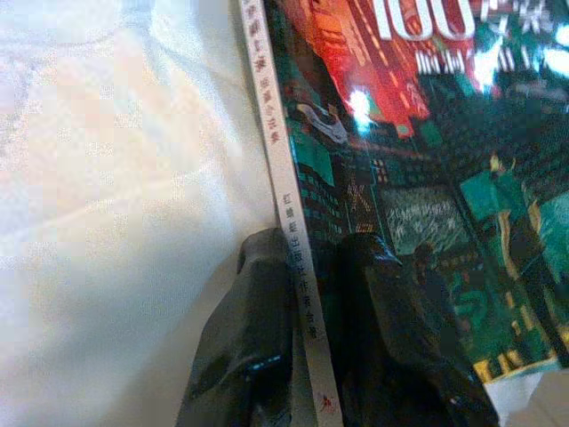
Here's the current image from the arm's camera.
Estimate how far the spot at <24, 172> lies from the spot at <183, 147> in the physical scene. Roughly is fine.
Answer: 38 mm
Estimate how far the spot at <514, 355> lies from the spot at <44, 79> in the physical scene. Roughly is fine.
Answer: 158 mm
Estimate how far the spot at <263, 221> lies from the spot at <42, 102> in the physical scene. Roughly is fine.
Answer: 66 mm
